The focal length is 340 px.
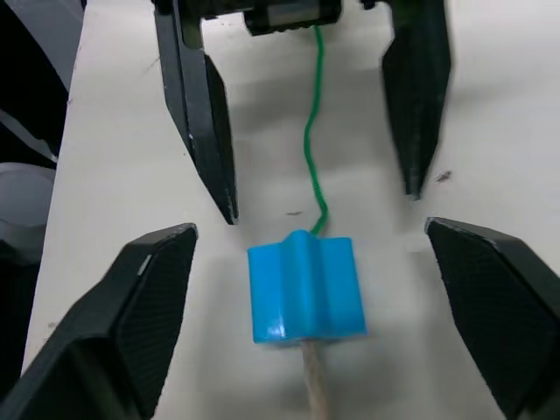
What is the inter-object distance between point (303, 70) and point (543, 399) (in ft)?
0.495

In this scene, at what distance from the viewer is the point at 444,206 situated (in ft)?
0.425

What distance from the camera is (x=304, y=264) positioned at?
0.327 ft

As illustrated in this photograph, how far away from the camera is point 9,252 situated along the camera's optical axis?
332 millimetres

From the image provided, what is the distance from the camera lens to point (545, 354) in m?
0.060

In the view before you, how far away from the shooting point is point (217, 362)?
111 millimetres

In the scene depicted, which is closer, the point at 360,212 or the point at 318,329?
the point at 318,329

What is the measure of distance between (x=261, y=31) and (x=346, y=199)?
0.071 meters

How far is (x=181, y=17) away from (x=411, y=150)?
0.081 m

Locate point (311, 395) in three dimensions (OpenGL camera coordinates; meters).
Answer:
(0.009, -0.058, -0.105)

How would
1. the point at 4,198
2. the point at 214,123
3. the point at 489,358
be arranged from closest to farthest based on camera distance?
the point at 489,358 → the point at 214,123 → the point at 4,198

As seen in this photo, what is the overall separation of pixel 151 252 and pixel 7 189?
36.1cm

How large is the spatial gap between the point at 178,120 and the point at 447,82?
81mm

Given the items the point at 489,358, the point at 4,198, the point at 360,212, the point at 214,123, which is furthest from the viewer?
the point at 4,198

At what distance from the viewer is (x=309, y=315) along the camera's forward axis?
9.3cm

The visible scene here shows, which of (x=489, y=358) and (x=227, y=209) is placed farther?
(x=227, y=209)

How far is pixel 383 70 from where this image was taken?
0.423ft

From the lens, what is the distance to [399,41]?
0.375 feet

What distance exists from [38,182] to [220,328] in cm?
33.2

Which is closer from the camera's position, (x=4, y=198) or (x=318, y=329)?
(x=318, y=329)

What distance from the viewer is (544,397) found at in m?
0.062

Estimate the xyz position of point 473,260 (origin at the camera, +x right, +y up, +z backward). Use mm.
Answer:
(45, -12, -79)

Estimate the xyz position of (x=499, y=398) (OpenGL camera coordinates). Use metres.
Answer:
(0.046, -0.040, -0.071)
